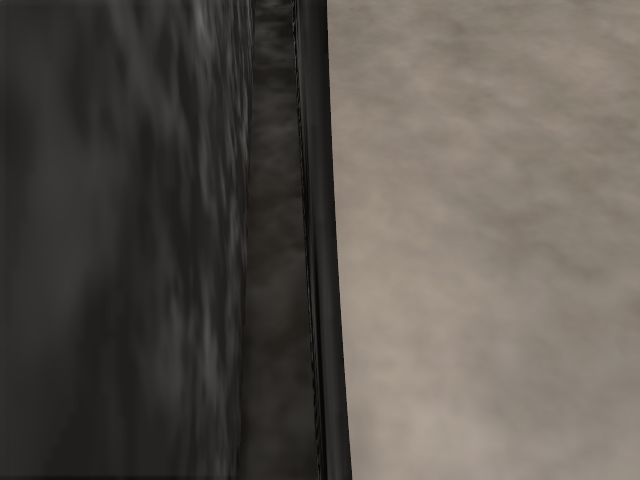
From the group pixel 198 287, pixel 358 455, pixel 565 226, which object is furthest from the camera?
pixel 565 226

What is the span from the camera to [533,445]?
375 millimetres

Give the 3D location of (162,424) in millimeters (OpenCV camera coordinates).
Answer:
(-51, 60, 185)

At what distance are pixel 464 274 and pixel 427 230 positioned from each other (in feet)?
0.183

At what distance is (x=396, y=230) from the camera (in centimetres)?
50.6

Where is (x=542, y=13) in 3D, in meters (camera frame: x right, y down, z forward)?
(0.301, -0.306, 0.768)

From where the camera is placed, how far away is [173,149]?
223 mm

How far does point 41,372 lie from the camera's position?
103 millimetres

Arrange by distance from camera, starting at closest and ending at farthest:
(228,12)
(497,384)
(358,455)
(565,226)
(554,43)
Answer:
1. (358,455)
2. (497,384)
3. (228,12)
4. (565,226)
5. (554,43)

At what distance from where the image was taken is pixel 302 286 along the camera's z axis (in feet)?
1.526

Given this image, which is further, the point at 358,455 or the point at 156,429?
the point at 358,455

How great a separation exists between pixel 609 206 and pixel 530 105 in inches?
6.39

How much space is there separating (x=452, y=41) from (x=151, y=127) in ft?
2.021

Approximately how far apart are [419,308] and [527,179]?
193 millimetres

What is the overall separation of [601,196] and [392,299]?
23.6 cm

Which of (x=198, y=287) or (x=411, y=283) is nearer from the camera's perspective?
(x=198, y=287)

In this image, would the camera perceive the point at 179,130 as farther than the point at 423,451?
No

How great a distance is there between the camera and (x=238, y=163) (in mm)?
460

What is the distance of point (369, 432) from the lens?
1.255 feet

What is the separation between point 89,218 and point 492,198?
1.494ft

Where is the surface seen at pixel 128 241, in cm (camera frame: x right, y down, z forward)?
(-5.4, 0.0, 15.9)

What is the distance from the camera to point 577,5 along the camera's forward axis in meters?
0.782

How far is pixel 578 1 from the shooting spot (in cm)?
79.0
